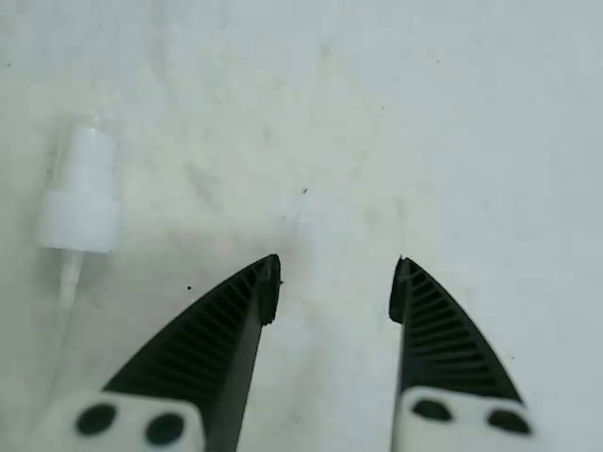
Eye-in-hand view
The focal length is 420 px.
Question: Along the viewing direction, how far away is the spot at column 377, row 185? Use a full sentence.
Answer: The spot at column 377, row 185 lies at roughly 0.174 m from the camera.

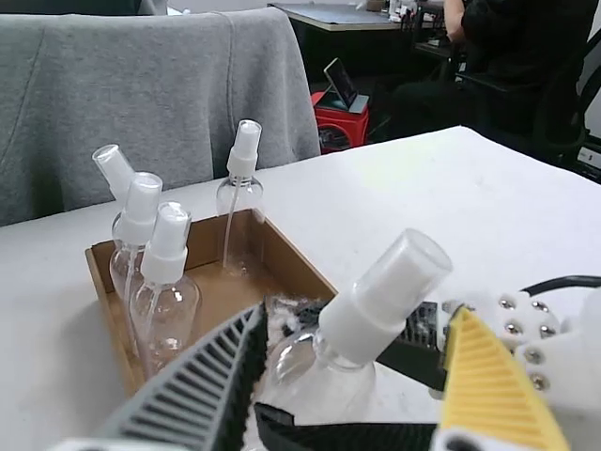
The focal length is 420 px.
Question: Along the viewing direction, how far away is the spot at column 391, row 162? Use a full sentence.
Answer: The spot at column 391, row 162 lies at roughly 0.613 m from the camera.

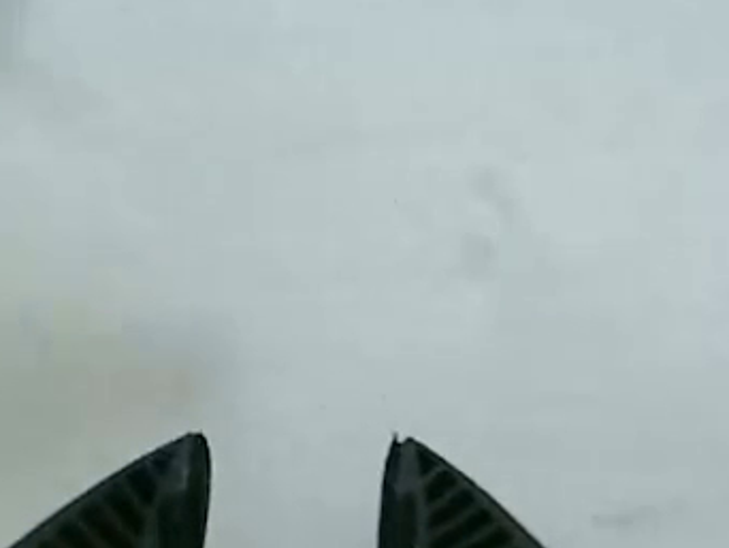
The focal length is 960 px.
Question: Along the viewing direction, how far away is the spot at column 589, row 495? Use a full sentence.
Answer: The spot at column 589, row 495 lies at roughly 0.189 m from the camera.

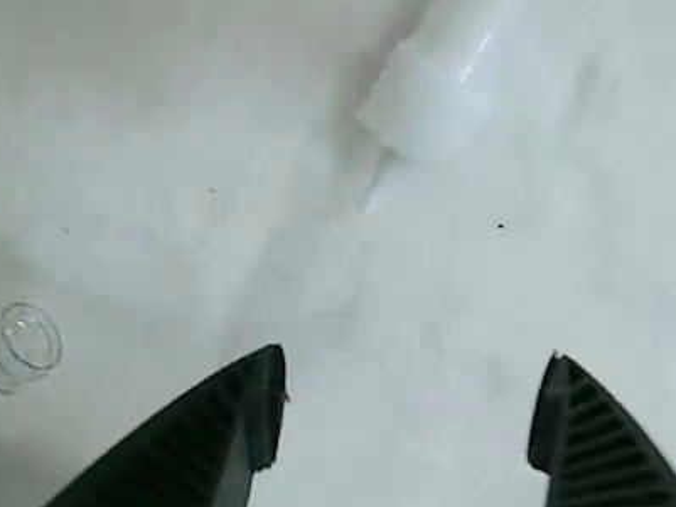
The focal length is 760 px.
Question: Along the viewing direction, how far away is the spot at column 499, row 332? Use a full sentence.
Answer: The spot at column 499, row 332 lies at roughly 0.196 m from the camera.

